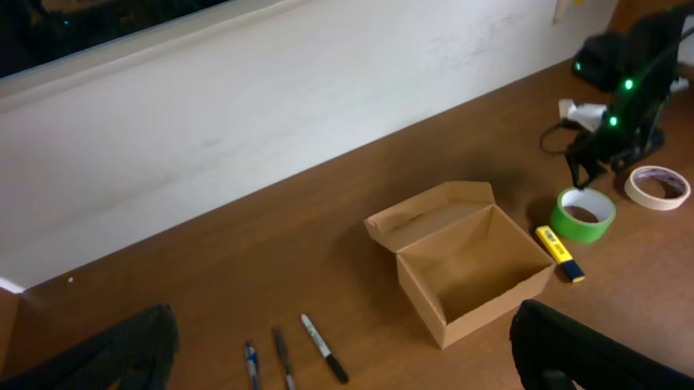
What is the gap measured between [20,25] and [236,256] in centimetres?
50.7

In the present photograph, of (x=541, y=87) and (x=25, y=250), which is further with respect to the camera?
(x=541, y=87)

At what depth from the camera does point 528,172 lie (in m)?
0.748

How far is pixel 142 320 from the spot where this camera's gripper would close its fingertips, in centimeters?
4.9

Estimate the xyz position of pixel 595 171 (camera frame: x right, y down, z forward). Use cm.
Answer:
(37.9, -3.7, 53.3)

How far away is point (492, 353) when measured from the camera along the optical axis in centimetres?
53.4

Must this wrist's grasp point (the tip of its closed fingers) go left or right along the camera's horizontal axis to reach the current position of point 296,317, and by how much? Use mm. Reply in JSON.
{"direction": "left", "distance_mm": 89}

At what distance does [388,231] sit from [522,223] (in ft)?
0.837

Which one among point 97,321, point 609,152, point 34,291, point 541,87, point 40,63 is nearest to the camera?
point 609,152

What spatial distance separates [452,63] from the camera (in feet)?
2.725

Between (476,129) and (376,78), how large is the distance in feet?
0.925

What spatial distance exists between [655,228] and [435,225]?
1.314 feet

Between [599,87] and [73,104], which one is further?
[73,104]

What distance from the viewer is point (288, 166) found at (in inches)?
32.74

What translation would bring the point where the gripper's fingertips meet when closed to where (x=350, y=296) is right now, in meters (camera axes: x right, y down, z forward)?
(0.006, 0.147, 0.535)

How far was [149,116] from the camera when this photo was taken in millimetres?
625

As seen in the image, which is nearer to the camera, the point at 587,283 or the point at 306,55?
the point at 587,283

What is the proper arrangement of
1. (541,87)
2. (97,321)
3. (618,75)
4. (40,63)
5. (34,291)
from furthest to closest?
(541,87) → (34,291) → (97,321) → (40,63) → (618,75)

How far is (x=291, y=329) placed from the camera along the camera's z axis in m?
0.608

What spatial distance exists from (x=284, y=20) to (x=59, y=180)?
0.500 m

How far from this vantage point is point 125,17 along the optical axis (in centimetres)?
56.6

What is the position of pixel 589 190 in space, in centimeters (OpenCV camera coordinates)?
(43.9, -1.0, 63.4)

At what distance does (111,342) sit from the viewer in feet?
0.233

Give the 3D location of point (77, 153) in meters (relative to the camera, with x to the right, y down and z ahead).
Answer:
(-0.477, -0.075, 0.615)

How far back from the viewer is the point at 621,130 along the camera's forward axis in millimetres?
493

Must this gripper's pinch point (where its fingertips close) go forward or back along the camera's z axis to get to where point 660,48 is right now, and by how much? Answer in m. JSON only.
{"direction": "forward", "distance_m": 0.305}

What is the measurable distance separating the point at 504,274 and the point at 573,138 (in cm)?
41.3
